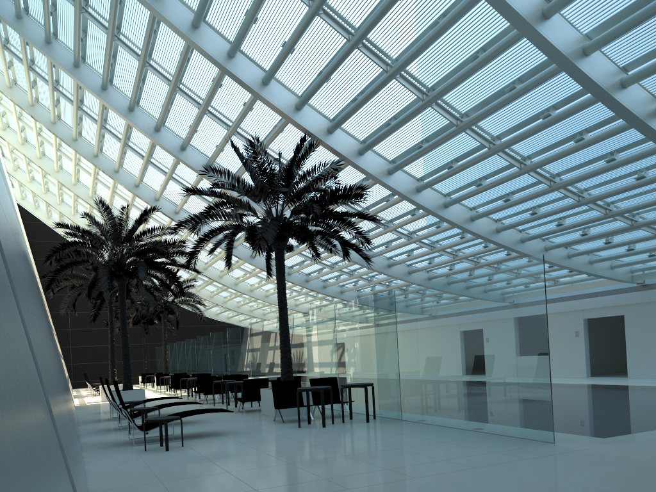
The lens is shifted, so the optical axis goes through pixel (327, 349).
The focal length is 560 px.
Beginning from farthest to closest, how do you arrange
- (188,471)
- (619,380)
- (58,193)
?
(58,193) → (619,380) → (188,471)

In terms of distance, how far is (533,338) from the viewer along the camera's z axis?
8028 mm

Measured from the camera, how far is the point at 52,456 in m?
2.99

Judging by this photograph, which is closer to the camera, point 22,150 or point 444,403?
point 444,403

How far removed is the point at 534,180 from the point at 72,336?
34.9 meters

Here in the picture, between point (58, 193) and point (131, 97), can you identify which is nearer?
point (131, 97)

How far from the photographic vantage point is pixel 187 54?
13.7 m

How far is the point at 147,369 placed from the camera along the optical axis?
3863 centimetres

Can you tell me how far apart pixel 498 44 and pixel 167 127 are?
12.2 m

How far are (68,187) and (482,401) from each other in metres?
26.2

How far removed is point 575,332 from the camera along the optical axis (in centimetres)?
2176

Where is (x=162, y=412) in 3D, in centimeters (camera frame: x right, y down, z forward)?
(-477, 181, 1610)

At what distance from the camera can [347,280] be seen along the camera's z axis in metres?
25.0

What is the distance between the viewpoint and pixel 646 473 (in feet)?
19.0

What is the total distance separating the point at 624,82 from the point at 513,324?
15.8ft

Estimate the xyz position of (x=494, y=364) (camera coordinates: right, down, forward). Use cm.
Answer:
(262, 23, 878)

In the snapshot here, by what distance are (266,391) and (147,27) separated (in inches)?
366

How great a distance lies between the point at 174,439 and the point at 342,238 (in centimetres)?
595

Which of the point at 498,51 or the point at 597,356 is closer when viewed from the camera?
the point at 498,51

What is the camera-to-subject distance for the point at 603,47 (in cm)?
892

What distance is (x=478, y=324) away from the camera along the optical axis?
9.08m

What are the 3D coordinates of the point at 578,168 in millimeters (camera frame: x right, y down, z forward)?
(5709, -4138, 12715)

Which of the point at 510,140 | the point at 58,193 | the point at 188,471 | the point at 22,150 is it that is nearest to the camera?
the point at 188,471
